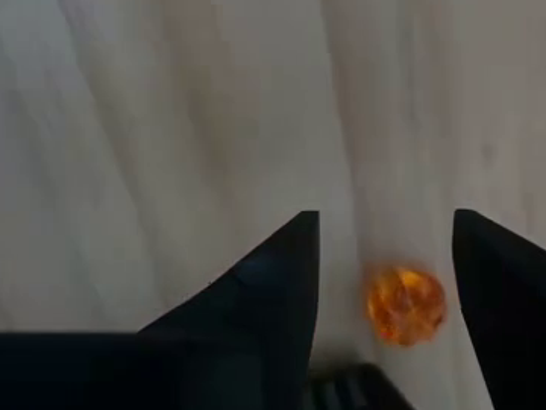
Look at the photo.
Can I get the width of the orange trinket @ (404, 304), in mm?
around 24 millimetres
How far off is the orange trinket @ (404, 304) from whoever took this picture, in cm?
around 14.6 centimetres
